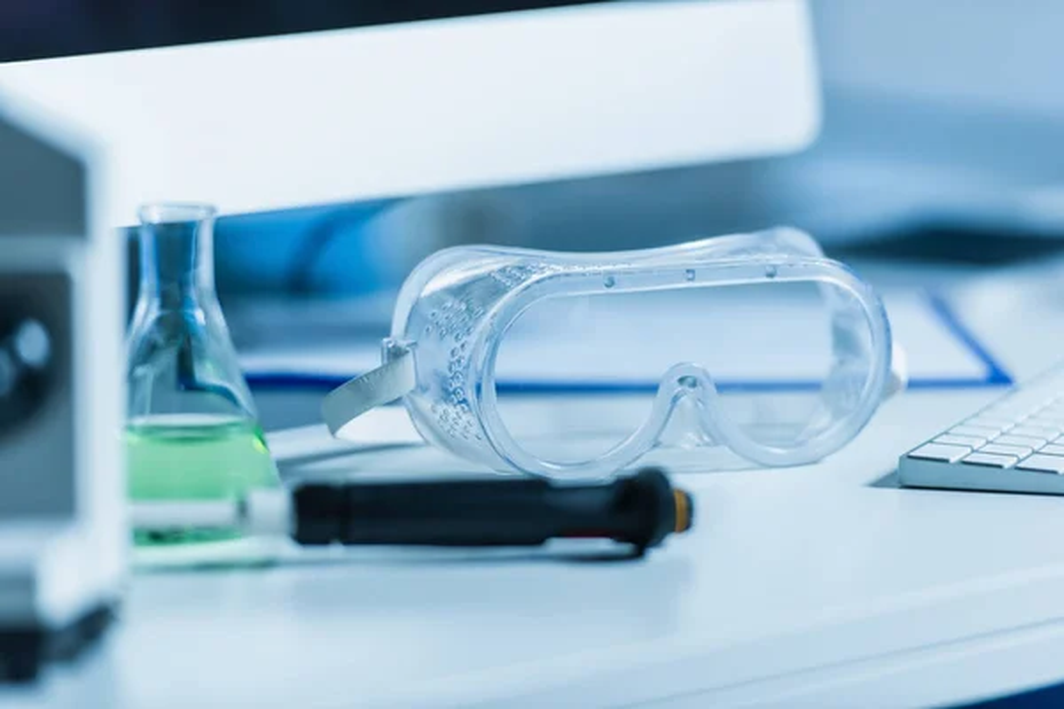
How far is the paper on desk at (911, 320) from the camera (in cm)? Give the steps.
Endpoints: (244, 358), (994, 358)
Physical size ≈ 35.7 cm
Apparent size = 994 − 244 = 750 px
Focal length ≈ 2790 px
Depth = focal length × physical size / apparent size = 2790 × 35.7 / 750 = 132.8 cm
